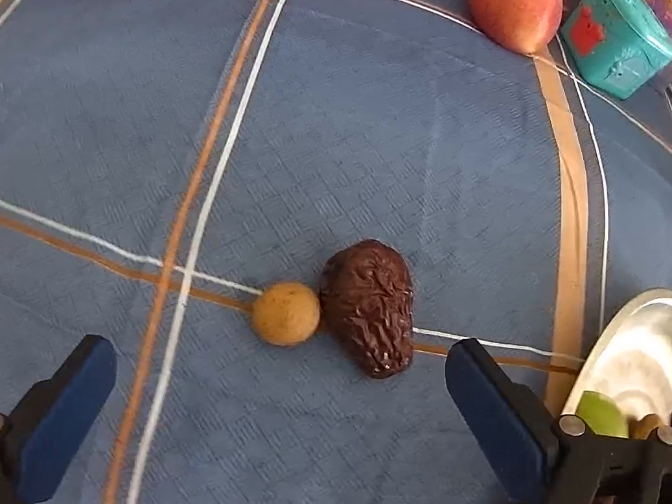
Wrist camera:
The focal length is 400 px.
gripper opening for the small round tan fruit @ [286, 314]	2.6 centimeters.
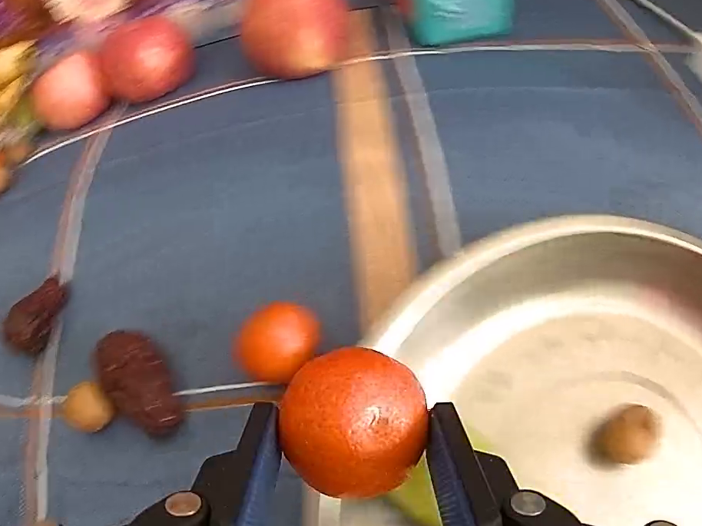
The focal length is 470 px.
gripper opening for the small orange @ [352, 413]	3.6 centimeters.
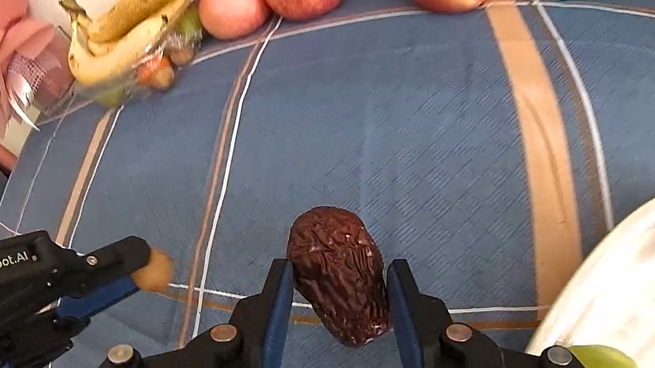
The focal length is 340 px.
gripper opening for the wrinkled dark red date @ [333, 255]	3.2 centimeters.
